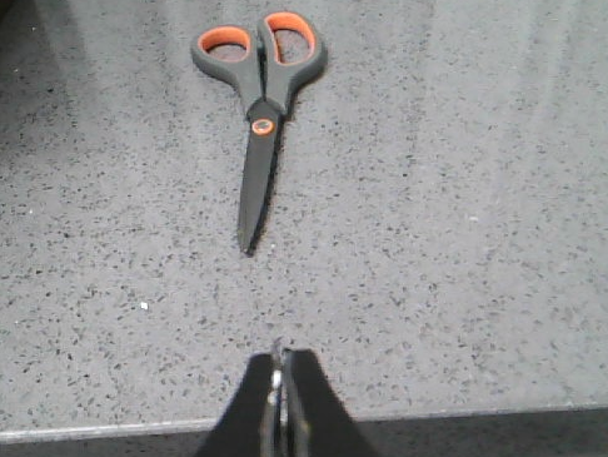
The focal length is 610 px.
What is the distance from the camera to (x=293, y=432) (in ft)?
0.291

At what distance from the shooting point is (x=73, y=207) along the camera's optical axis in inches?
11.28

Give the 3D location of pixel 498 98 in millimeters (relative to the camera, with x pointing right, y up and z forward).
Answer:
(104, 70, 335)

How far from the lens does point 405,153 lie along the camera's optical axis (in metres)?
0.306

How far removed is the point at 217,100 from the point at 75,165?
0.284 feet

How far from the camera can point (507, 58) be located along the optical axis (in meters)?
0.363

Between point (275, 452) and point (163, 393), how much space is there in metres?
0.140

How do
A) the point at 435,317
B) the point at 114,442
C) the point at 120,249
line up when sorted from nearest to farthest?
1. the point at 114,442
2. the point at 435,317
3. the point at 120,249

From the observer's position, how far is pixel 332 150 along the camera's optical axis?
0.310m

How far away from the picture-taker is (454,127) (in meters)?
0.319

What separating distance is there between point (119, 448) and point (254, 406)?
143 millimetres

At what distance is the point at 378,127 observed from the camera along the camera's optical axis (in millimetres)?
321

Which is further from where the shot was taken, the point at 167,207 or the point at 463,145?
the point at 463,145

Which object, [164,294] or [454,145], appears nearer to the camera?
[164,294]

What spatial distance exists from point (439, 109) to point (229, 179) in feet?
0.393

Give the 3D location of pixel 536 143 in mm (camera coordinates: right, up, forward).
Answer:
(114, 42, 307)

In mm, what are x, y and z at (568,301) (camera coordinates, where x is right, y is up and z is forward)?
(101, -28, 239)

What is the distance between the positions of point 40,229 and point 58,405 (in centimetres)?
9.4

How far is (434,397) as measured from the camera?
0.212 meters

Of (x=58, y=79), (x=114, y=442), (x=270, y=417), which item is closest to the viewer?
(x=270, y=417)

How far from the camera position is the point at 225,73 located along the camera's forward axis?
351mm

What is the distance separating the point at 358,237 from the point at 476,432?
0.091 m

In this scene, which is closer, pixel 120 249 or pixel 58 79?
pixel 120 249
